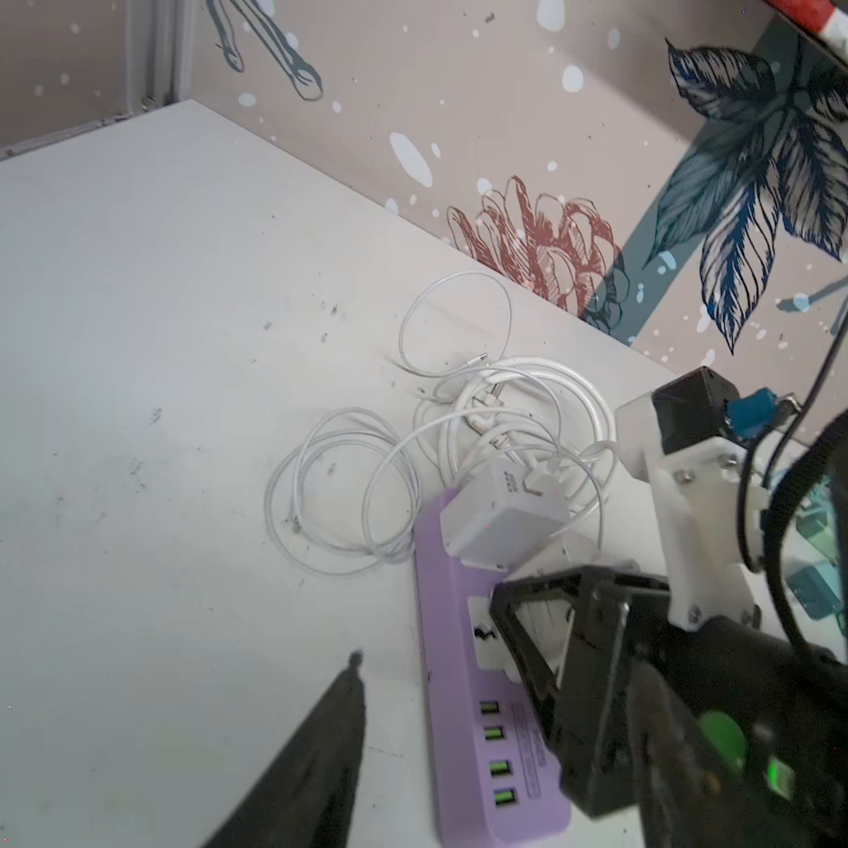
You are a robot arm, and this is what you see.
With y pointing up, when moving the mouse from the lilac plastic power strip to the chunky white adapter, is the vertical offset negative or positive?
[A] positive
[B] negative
A
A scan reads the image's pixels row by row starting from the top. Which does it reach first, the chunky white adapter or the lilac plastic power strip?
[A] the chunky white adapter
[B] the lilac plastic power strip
A
